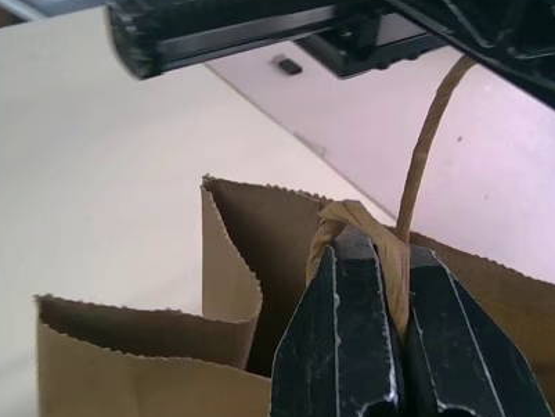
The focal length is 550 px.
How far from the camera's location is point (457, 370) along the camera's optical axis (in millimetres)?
61

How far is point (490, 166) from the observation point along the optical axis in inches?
15.74

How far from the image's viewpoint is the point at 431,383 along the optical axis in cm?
6.0

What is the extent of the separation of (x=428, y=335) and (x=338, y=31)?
0.073 meters

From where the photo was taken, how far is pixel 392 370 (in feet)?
0.199

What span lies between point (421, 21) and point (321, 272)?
0.054m

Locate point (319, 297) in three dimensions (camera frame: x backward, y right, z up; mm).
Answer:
(-72, 6, -12)

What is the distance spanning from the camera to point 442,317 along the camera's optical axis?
6.7 centimetres

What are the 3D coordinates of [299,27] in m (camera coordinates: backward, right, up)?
(-0.107, 0.005, 0.036)

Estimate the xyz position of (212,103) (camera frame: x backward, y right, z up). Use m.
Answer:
(-0.450, -0.052, 0.086)

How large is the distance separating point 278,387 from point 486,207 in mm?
338

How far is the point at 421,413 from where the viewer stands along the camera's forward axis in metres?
0.061

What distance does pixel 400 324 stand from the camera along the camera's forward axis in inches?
2.71

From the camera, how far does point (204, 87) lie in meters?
0.467

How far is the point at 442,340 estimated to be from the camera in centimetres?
6.4

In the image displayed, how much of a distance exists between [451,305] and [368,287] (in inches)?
0.43

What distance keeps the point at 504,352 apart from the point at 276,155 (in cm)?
35.0
